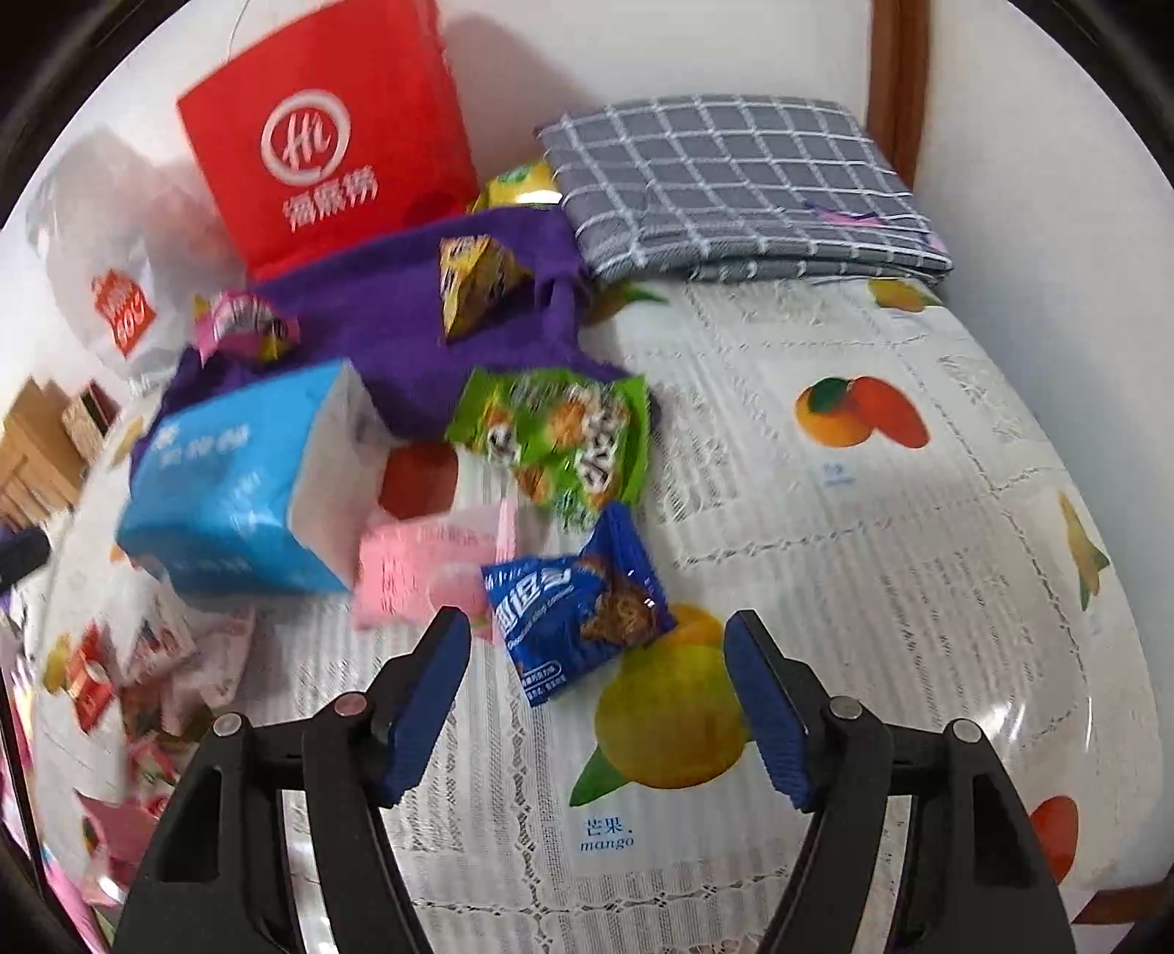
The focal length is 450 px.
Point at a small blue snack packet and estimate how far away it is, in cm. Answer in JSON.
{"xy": [564, 614], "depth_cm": 14.0}
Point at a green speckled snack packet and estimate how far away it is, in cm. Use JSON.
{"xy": [572, 435], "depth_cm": 16.4}
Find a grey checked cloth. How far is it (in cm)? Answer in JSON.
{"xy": [695, 187], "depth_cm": 28.6}
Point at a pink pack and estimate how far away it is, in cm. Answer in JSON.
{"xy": [417, 568], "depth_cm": 15.1}
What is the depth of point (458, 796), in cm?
12.3
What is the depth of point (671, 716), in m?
0.136
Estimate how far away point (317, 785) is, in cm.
5.0
